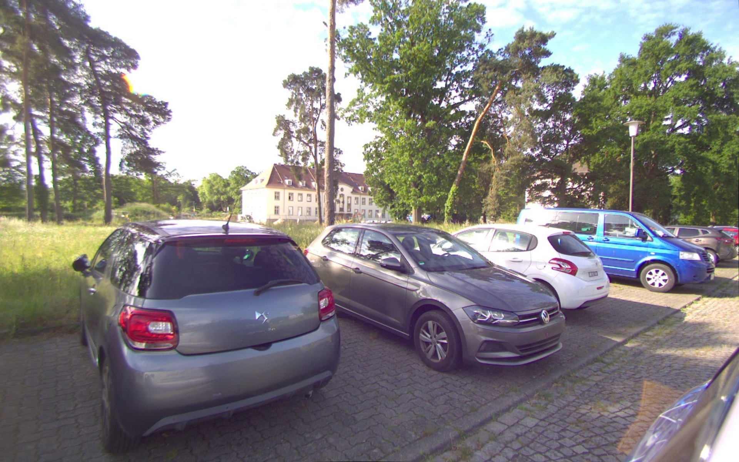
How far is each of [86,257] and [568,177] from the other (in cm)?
5418

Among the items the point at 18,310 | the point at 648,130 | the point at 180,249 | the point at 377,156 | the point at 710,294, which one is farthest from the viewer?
the point at 377,156

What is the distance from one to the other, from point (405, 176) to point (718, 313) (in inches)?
1404

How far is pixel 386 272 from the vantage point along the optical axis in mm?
4660

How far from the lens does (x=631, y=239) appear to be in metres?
9.65

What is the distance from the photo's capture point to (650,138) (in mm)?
46986

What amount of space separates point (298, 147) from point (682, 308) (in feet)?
161

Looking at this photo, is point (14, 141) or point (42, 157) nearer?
point (14, 141)

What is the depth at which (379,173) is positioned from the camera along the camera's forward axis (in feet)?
231

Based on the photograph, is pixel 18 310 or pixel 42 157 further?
pixel 42 157

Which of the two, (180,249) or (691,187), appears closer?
(180,249)

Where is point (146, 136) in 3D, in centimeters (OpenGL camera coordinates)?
(-2387, 945, -4189)

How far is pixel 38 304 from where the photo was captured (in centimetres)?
496

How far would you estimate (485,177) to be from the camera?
132ft

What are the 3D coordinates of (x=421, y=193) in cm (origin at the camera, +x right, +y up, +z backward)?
(634, 359, -4251)

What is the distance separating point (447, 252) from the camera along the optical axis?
5166 millimetres

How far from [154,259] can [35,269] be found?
22.9 ft

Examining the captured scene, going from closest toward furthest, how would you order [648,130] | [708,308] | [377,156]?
[708,308] → [648,130] → [377,156]

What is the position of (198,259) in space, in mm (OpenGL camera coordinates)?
(-1202, -231, -2770)

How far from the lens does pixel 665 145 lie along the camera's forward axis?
45.0m

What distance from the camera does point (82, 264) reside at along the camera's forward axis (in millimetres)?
3669

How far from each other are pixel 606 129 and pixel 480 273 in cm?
4830

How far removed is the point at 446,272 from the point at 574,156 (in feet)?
181
